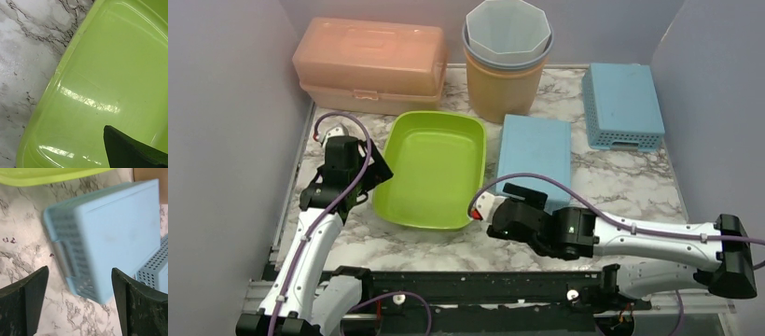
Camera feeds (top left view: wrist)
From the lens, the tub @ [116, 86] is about 31.6 cm away.
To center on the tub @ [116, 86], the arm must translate right.
